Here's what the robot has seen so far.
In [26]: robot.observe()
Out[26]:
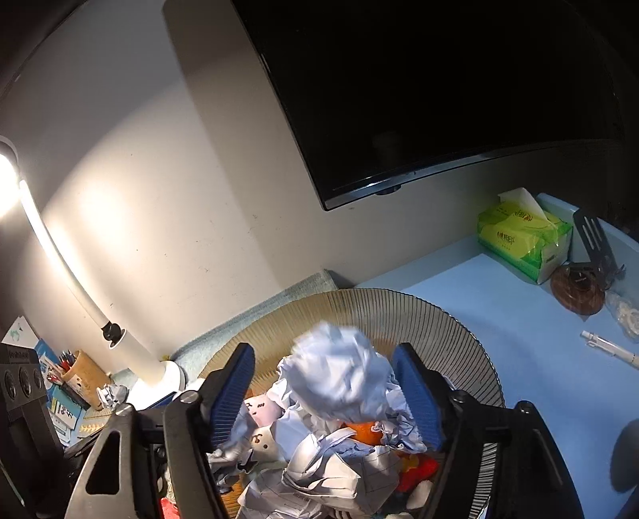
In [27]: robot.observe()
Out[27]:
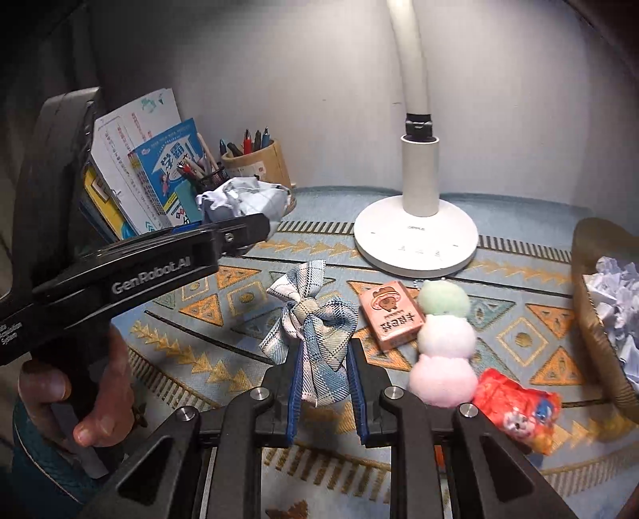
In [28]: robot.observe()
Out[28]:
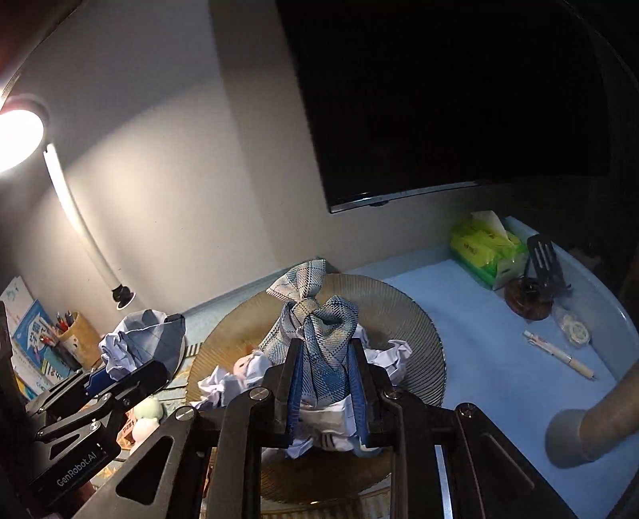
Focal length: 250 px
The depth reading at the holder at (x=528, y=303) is 27.6 centimetres.
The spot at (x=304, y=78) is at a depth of 18.3 centimetres.
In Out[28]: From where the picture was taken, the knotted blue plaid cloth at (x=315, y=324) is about 13.6 centimetres away.
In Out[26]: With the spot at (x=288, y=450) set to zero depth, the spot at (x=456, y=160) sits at 3.7 centimetres.
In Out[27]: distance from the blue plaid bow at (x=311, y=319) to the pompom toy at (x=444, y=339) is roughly 10.8 centimetres
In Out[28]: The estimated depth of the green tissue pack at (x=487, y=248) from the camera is 32.9 centimetres.
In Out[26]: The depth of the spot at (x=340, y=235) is 33.5 centimetres.
